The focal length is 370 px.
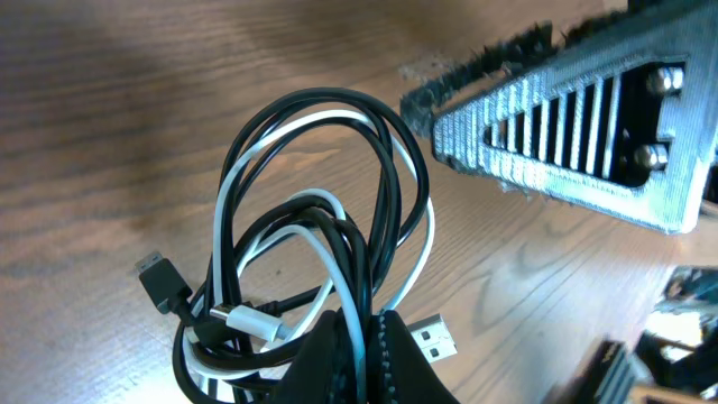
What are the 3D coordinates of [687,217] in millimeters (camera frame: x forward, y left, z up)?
(103, -93, -4)

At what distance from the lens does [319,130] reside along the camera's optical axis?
0.937 feet

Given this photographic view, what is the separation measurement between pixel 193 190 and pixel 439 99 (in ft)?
0.52

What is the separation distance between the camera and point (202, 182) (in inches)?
9.16

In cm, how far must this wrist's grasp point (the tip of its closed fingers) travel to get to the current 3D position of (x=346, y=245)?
2.4

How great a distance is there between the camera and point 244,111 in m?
0.25

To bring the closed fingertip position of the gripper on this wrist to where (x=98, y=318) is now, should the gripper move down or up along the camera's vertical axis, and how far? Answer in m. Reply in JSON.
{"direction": "down", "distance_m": 0.029}

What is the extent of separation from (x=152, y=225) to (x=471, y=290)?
28.7 cm

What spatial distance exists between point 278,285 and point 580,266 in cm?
42.8

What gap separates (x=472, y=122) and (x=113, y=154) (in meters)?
0.20

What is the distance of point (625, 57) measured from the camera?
0.10m

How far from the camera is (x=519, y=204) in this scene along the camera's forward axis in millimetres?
427

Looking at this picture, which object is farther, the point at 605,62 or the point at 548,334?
the point at 548,334

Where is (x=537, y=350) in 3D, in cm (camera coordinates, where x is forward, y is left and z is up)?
(41.5, -20.2, -17.0)

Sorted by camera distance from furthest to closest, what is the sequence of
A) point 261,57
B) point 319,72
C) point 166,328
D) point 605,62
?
point 319,72 > point 261,57 > point 166,328 > point 605,62

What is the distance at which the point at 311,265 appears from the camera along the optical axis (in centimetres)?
26.9

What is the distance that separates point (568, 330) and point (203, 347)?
0.47m

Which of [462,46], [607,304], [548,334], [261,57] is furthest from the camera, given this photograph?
[607,304]

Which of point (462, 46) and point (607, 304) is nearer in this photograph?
point (462, 46)

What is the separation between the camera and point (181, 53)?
0.23m

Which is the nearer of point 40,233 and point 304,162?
point 40,233

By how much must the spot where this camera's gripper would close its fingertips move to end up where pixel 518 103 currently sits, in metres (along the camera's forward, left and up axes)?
(0.009, -0.046, 0.062)

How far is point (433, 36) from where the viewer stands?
0.38 metres

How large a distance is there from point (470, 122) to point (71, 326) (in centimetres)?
21.9

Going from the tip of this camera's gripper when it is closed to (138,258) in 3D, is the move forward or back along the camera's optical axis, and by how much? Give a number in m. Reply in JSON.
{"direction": "forward", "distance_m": 0.113}

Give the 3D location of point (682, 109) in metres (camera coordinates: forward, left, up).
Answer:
(0.097, -0.086, 0.025)

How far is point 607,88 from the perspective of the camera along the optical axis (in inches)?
3.93
